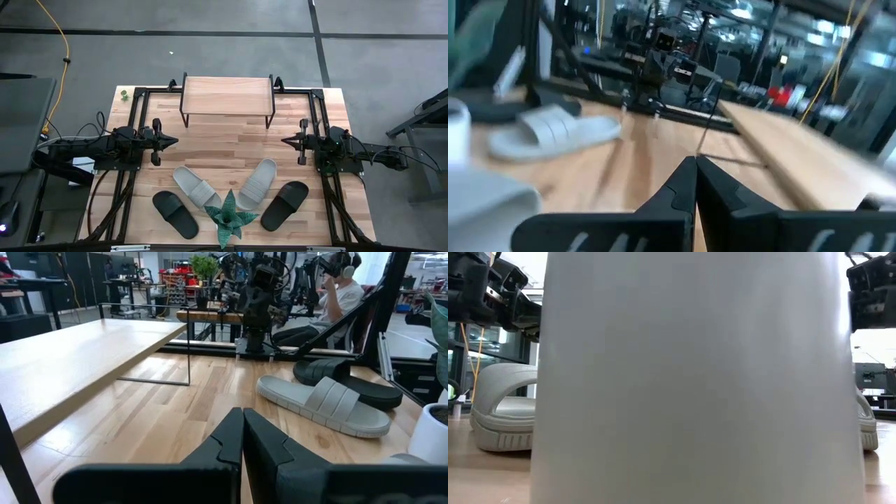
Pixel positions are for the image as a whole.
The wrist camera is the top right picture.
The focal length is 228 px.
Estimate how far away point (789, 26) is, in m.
3.285
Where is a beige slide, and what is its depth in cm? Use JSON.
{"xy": [556, 133], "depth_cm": 39.5}
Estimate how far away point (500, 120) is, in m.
0.439
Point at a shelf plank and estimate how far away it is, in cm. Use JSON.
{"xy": [798, 143], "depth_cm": 36.4}
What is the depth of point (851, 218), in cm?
3.5
